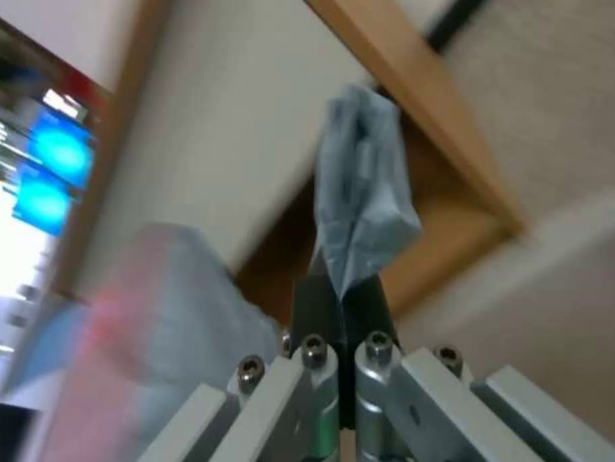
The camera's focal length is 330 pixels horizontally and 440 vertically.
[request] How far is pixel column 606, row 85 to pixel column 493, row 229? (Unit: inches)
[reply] Roughly 8.1 in
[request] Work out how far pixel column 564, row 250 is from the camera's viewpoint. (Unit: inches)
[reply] Roughly 15.3 in
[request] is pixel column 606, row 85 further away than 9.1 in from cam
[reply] Yep
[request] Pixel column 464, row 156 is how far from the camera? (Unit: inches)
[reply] Roughly 13.0 in
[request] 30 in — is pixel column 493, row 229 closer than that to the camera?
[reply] Yep
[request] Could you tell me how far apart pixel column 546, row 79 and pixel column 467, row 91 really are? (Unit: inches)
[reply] Roughly 5.1 in
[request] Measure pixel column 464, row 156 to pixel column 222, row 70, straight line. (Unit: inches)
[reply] Roughly 9.5 in
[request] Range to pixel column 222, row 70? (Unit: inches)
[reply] Roughly 10.2 in
